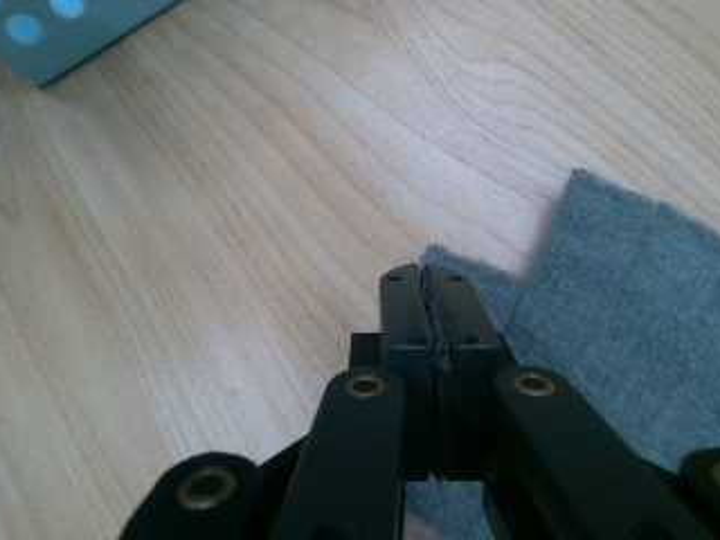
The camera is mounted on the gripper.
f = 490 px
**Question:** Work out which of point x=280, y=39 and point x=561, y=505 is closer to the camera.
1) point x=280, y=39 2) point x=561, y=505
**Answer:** 2

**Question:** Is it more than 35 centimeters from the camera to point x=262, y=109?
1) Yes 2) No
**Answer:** 2

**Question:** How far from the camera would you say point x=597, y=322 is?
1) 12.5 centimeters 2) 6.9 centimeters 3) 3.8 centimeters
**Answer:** 1

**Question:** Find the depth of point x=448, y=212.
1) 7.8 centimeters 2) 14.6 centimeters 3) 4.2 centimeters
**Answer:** 2

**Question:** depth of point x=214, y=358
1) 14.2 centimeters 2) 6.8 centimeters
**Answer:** 1

